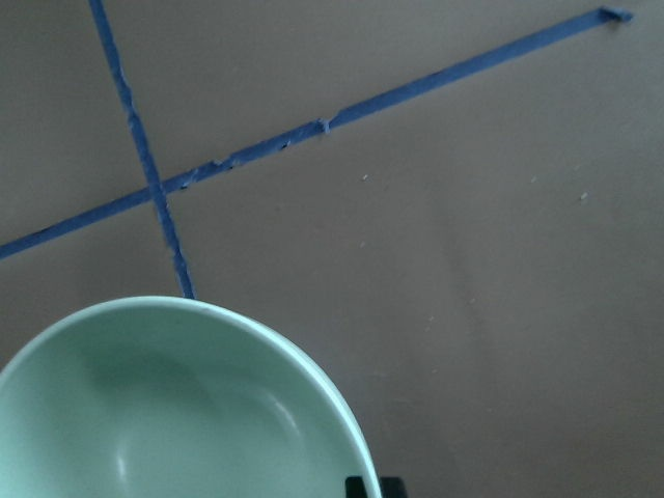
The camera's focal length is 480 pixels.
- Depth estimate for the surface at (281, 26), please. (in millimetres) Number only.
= 318
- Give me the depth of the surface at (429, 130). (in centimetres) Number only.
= 30.0
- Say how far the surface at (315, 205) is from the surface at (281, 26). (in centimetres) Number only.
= 12.2
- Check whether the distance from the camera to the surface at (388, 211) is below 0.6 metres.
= Yes
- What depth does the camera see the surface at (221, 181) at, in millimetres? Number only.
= 326
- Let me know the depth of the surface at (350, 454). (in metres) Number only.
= 0.180
